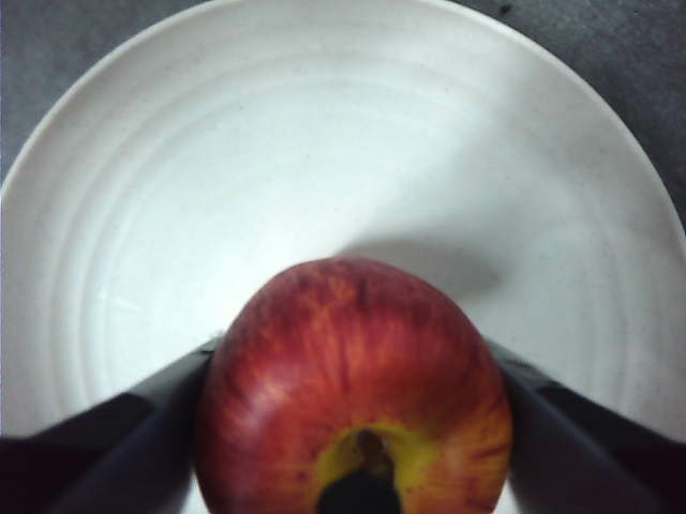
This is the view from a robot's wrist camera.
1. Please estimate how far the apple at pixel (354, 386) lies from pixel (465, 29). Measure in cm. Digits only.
9.4
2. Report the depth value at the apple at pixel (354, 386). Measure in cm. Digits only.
8.3
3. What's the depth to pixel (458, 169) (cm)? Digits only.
14.1
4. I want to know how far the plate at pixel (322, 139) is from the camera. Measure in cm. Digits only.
14.5
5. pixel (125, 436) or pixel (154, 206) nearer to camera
pixel (125, 436)
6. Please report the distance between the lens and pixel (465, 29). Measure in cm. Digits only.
12.3
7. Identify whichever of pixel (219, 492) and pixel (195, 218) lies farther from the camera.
pixel (195, 218)
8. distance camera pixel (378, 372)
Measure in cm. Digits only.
8.4
